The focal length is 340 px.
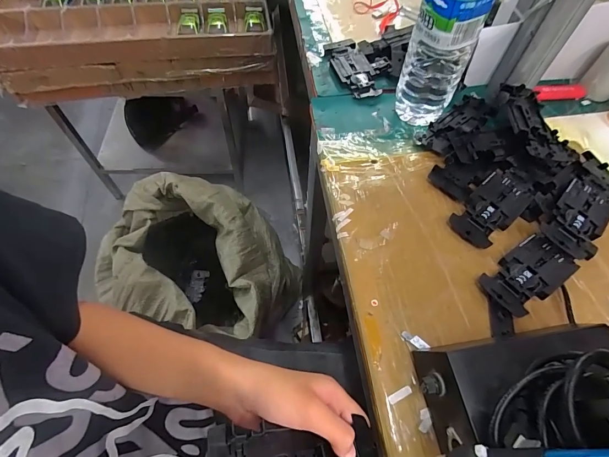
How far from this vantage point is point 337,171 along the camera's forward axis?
0.387 meters

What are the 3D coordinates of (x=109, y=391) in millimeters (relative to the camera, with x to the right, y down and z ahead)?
(-158, 133, 275)

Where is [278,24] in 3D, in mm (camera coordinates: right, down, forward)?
(-106, -847, 1406)

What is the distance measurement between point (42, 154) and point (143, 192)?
110.1 centimetres

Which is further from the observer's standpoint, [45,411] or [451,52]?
[451,52]

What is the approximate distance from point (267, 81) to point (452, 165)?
68.0cm

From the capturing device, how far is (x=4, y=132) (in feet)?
4.833

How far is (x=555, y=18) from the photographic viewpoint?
1.177 ft

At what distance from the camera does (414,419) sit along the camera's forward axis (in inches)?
10.36

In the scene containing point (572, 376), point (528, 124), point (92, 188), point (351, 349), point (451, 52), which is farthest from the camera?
point (92, 188)

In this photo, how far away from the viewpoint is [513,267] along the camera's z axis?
1.023 feet

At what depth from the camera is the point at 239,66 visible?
84.5 centimetres

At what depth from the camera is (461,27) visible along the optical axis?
0.318 meters

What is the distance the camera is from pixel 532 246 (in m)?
0.326

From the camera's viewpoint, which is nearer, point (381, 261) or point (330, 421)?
point (330, 421)

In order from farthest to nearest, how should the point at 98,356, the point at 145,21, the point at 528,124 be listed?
the point at 145,21 > the point at 528,124 > the point at 98,356

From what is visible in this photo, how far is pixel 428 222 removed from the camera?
35.0cm

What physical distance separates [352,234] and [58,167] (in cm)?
146.3

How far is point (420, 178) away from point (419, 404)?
9.05 inches

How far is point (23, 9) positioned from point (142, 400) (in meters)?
0.937

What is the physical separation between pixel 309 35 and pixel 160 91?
1.712 feet

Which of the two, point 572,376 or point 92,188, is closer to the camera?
point 572,376

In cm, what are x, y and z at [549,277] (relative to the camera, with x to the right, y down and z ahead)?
(22.1, 4.4, 30.5)
